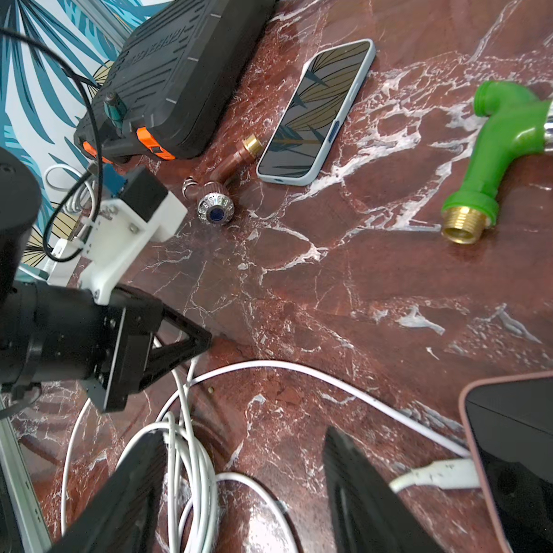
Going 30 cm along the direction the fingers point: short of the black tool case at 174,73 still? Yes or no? yes
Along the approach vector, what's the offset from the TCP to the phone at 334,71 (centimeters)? 30.3 cm
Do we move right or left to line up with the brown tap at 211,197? left
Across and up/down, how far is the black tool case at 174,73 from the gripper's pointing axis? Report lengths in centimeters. 9.1 cm left / 12.0 cm up
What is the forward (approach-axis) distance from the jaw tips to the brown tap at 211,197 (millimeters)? 252 mm
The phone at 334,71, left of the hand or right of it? right
